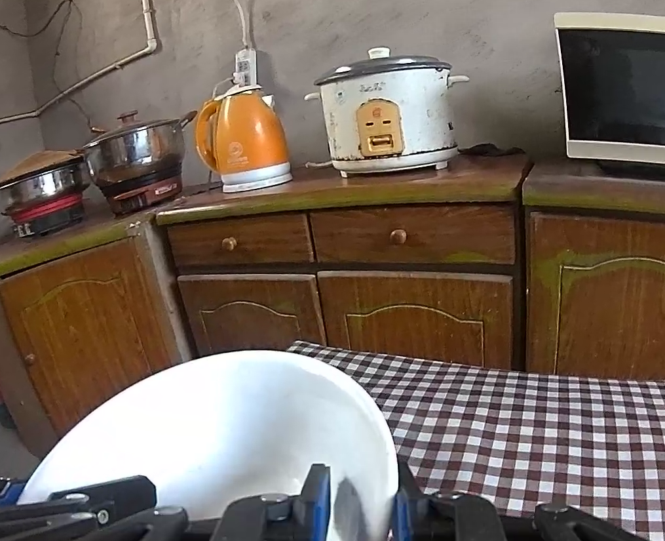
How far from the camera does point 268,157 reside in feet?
3.451

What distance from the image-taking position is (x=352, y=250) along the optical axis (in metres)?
0.876

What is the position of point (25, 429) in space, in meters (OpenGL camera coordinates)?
(-0.978, -0.454, -1.258)

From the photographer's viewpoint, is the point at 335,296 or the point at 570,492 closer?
the point at 570,492

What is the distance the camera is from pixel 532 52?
102.3 cm

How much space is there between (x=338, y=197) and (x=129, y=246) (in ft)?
1.654

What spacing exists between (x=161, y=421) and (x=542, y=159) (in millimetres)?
989

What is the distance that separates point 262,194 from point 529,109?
2.179ft

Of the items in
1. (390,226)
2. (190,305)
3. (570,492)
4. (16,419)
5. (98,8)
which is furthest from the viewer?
(98,8)

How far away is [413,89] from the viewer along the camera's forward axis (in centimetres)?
85.8

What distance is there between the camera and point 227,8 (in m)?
1.332

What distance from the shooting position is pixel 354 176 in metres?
0.967

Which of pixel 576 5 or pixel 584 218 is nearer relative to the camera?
pixel 584 218

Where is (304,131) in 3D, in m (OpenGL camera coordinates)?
(-0.080, 0.401, -1.364)

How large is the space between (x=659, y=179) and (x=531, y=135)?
0.476 m

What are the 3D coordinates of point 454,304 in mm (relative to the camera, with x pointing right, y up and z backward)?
(209, -56, -821)

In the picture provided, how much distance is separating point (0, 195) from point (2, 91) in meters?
0.914

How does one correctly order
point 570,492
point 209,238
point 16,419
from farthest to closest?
point 16,419, point 209,238, point 570,492

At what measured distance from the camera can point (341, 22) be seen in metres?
1.209

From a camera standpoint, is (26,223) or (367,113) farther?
(26,223)

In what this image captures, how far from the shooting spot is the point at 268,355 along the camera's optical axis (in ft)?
0.563

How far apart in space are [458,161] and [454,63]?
31.8 cm

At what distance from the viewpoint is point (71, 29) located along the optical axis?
1619 millimetres
